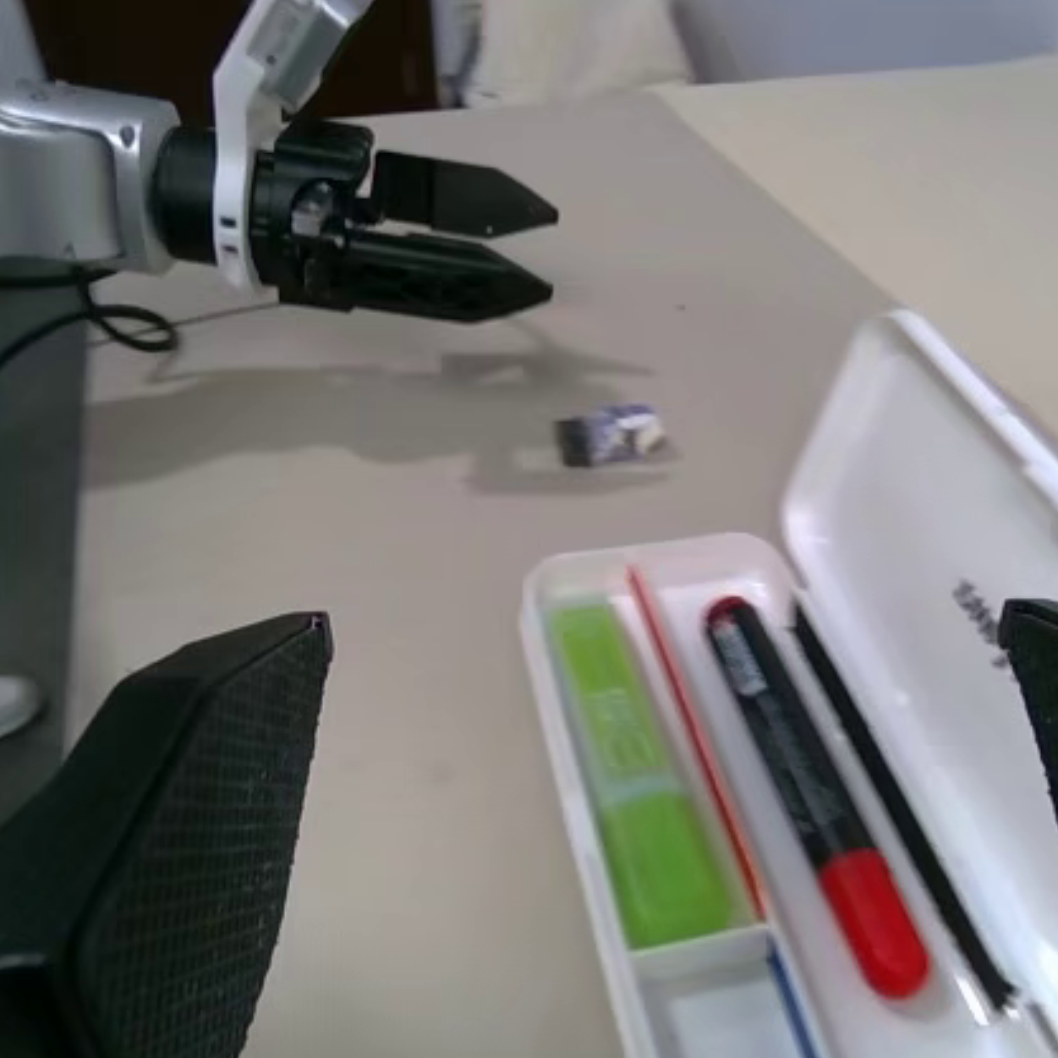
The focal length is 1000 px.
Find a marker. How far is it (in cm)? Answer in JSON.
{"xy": [853, 879], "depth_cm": 24.2}
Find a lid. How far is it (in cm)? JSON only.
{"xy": [934, 511], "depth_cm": 27.0}
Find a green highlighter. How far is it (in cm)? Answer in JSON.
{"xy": [668, 881], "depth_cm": 24.5}
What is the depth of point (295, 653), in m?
0.091
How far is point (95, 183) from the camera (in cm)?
34.6
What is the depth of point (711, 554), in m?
0.339
